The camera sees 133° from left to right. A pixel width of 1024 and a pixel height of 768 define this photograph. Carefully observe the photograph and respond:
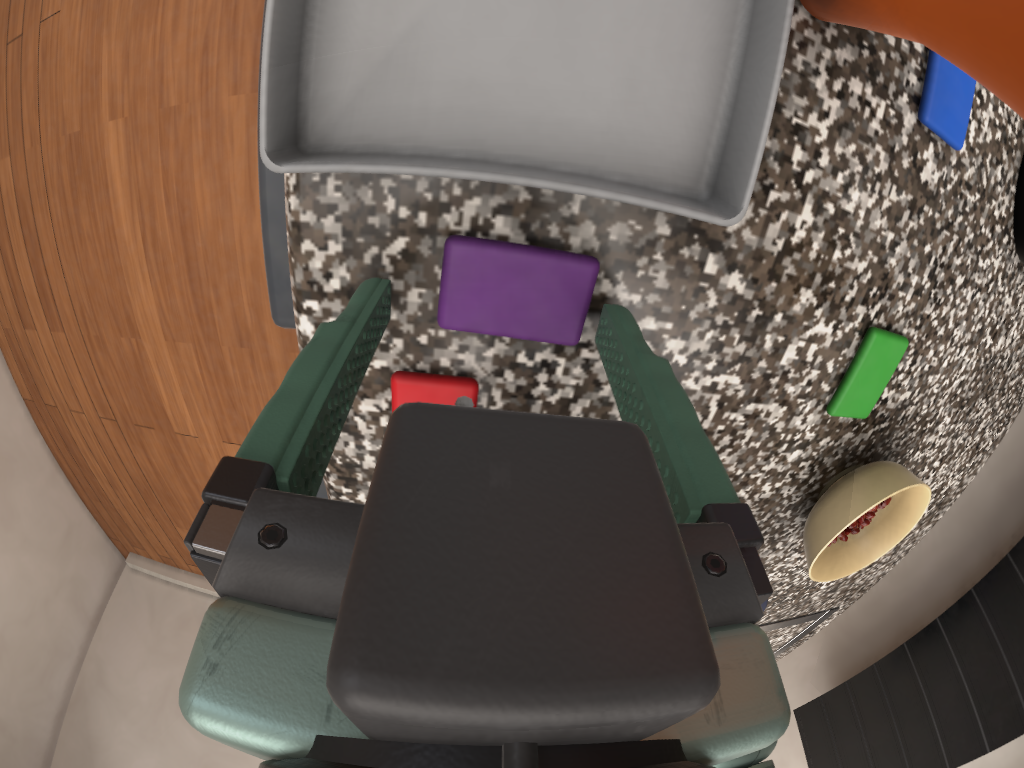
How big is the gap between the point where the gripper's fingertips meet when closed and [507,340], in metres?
0.024

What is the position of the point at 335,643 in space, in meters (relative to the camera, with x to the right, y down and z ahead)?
(-0.013, 0.019, 0.027)

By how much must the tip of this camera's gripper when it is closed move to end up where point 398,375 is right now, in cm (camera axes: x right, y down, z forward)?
(-4.4, 2.5, 2.4)

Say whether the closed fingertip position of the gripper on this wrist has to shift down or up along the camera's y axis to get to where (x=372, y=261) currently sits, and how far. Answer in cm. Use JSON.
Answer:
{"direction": "up", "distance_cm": 2.0}

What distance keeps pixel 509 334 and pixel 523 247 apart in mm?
37

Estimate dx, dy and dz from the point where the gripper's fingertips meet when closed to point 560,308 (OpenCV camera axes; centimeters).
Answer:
(2.5, -0.1, 0.4)

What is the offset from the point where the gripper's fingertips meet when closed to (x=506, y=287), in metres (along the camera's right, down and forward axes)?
(0.004, -0.008, -0.001)

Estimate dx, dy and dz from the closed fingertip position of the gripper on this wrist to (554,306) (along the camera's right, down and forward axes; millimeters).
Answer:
(23, -2, 4)

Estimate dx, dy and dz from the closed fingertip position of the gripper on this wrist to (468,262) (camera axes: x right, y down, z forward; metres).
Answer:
(-0.010, -0.016, -0.008)

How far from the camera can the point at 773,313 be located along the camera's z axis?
0.593ft

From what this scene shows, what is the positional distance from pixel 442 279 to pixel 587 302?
0.057 m

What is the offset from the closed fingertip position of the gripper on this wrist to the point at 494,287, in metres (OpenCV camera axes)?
(-0.001, -0.008, -0.001)

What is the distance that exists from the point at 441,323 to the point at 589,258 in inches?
2.50

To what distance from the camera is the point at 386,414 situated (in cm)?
21.0

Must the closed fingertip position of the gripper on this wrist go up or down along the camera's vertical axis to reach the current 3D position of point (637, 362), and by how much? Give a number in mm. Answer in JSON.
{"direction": "down", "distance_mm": 22}

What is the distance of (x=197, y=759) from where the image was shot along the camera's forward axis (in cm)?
133.5

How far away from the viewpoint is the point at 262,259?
1.090m

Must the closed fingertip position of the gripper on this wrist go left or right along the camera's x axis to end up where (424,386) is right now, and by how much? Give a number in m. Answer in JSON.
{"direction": "left", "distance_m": 0.032}

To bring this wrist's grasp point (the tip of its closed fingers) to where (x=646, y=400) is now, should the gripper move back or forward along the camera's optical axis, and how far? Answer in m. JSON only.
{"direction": "back", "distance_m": 0.051}

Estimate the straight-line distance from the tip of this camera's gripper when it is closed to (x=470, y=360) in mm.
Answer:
35
